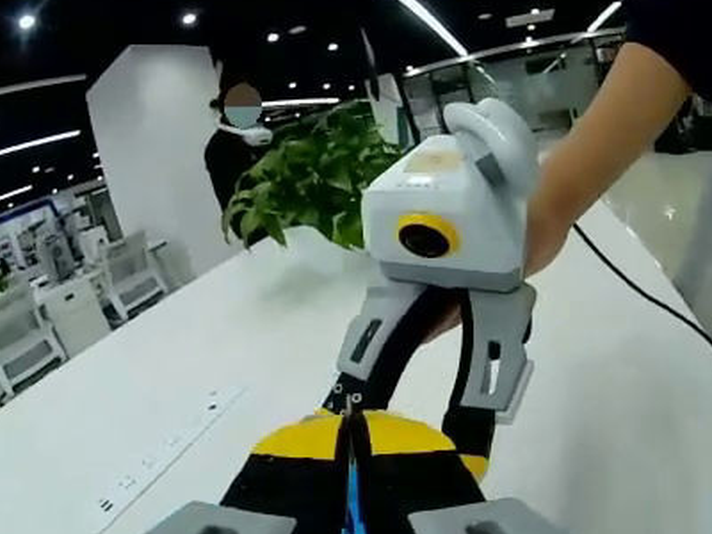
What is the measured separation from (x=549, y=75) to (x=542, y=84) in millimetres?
197

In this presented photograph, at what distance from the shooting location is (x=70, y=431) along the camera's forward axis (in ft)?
1.39

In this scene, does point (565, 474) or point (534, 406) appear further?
point (534, 406)

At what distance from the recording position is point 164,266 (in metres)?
2.82

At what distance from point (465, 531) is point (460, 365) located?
0.12 meters

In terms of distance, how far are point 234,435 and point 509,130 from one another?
0.41m

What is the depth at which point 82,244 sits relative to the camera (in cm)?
289.8

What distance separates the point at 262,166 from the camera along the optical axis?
803 mm

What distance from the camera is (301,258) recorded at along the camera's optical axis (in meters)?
1.03

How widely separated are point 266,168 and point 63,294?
210.1 centimetres

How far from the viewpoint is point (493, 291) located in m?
0.18

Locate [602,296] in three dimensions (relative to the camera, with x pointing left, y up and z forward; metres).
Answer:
(-0.331, -0.044, 0.426)

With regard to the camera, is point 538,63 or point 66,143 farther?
point 538,63

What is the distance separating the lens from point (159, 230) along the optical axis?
10.017 feet

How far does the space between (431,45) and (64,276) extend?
5.58 metres

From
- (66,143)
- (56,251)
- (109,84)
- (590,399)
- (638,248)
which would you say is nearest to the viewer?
(590,399)

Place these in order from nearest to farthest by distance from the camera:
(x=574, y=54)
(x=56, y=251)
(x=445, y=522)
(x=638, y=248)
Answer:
1. (x=445, y=522)
2. (x=638, y=248)
3. (x=56, y=251)
4. (x=574, y=54)

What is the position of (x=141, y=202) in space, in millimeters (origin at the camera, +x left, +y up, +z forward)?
(1993, 581, 3048)

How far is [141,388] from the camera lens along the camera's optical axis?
529 mm

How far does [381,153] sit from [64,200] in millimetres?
5744

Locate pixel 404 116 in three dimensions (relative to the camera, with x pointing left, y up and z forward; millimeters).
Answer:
(-286, 864, 2033)

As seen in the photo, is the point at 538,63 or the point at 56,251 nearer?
the point at 56,251

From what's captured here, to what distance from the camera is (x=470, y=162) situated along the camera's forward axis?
151mm
